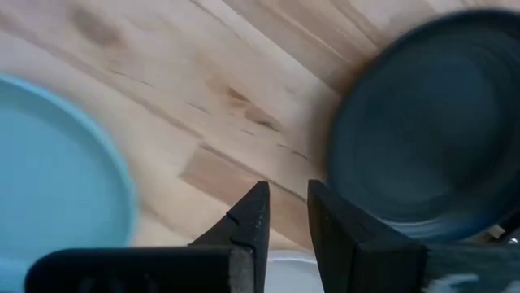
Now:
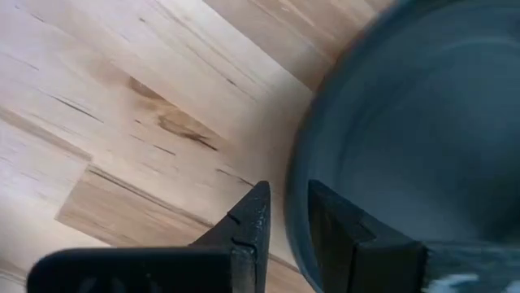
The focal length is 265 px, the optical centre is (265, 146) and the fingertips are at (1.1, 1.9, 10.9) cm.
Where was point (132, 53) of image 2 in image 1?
[231, 73]
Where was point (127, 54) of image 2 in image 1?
[228, 74]
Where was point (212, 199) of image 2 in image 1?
[276, 165]
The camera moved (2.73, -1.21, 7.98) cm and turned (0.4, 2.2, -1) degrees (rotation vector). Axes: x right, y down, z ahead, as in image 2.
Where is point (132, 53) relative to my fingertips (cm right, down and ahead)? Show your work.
Same point in image 1: (231, 73)
Lens distortion: small
Without the rotation = (231, 73) rotated by (-0.4, -2.2, 1) degrees = (222, 74)
Parallax in x = 222 − 132 = 90 px
Pixels from centre = 222 − 265 = -43 px
Depth = (focal length × move right − pixels from centre × move ahead) / parallax = (265 × 2.73 − (-43) × 7.98) / 90 = (723.45 − (-343.14)) / 90 = 1066.59 / 90 = 11.9 cm
Right of the camera = (x − centre x) × depth / focal length = (132 − 265) × 11.9 / 265 = -6.0 cm
Down from the camera = (y − centre y) × depth / focal length = (53 − 146) × 11.9 / 265 = -4.2 cm
Offset = (right, down, depth) − fingertips = (-6.0, -4.2, 11.9) − (1.1, 1.9, 10.9) = (-7.1, -6.1, 1.0) cm
Would closing now pinch that exact spot? no
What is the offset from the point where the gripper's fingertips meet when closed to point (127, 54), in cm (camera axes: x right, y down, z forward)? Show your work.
Same point in image 1: (228, 74)
Lens distortion: small
Without the rotation = (228, 74) rotated by (-0.4, -2.2, 1) degrees = (219, 75)
Parallax in x = 219 − 127 = 92 px
Pixels from centre = 219 − 265 = -46 px
Depth = (focal length × move right − pixels from centre × move ahead) / parallax = (265 × 2.73 − (-46) × 7.98) / 92 = (723.45 − (-367.08)) / 92 = 1090.53 / 92 = 11.9 cm
Right of the camera = (x − centre x) × depth / focal length = (127 − 265) × 11.9 / 265 = -6.2 cm
Down from the camera = (y − centre y) × depth / focal length = (54 − 146) × 11.9 / 265 = -4.1 cm
Offset = (right, down, depth) − fingertips = (-6.2, -4.1, 11.9) − (1.1, 1.9, 10.9) = (-7.3, -6.0, 1.0) cm
Would closing now pinch that exact spot? no
